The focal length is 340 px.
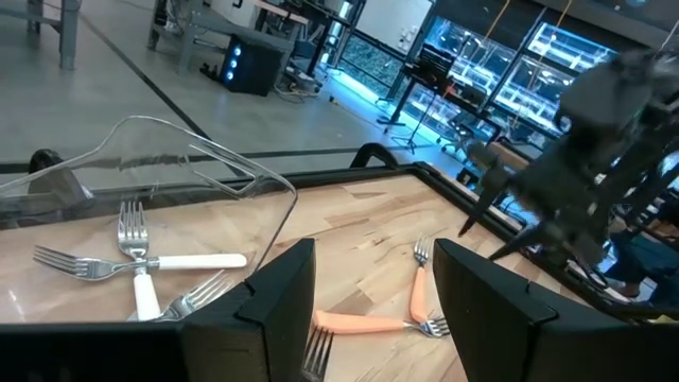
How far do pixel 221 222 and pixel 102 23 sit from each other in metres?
3.743

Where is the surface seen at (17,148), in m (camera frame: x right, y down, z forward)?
(-1.365, -0.195, 1.426)

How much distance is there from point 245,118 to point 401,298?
8.074 feet

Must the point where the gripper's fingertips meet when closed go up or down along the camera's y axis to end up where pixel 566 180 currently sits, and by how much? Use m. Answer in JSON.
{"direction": "up", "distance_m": 0.032}

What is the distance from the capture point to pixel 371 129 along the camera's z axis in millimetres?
3812

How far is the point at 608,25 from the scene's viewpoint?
351.3 centimetres

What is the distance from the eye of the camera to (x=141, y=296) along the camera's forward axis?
27.1 centimetres

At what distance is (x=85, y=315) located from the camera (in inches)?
9.79

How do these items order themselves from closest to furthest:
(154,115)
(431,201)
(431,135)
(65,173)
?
1. (65,173)
2. (431,201)
3. (154,115)
4. (431,135)

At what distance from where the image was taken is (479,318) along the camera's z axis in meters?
0.078

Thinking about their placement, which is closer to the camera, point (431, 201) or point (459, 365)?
point (459, 365)

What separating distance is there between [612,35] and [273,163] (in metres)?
3.774

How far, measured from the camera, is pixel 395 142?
3.671m

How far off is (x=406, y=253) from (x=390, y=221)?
0.262 ft

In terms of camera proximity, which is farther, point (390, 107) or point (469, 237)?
point (390, 107)

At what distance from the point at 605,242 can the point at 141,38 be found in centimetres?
386.5

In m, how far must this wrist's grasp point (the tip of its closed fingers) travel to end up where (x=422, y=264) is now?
0.428

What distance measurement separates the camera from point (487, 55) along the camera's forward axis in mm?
3749

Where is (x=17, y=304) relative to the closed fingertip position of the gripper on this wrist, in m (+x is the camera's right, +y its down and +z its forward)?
(-0.236, 0.057, 0.127)

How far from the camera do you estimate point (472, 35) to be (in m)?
3.795

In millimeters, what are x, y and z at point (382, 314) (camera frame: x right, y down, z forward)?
(45, 136, 388)

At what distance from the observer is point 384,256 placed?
490mm

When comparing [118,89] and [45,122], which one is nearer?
[45,122]

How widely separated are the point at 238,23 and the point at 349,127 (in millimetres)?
1396

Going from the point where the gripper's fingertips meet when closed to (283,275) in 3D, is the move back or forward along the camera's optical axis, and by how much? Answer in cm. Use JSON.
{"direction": "back", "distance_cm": 3.2}

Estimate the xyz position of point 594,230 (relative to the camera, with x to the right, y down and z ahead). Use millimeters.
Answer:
(246, 35, 332)

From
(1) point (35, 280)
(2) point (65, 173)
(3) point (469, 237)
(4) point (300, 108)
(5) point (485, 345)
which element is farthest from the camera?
(4) point (300, 108)
